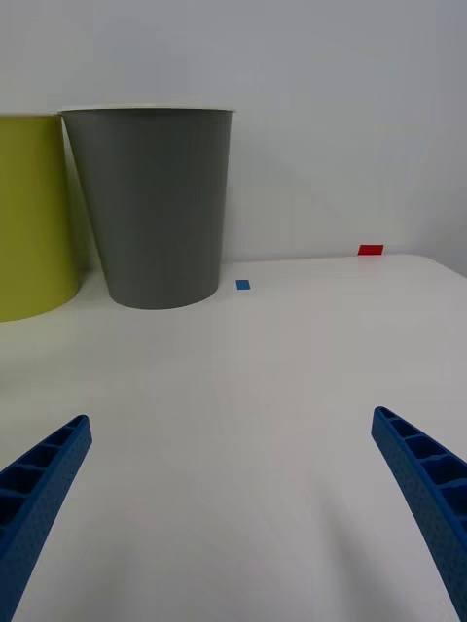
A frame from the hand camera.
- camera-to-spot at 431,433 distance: 11 inches
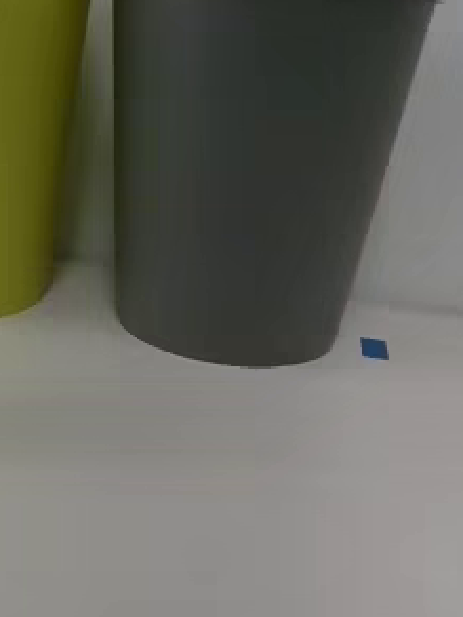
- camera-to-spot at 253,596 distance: 12 inches
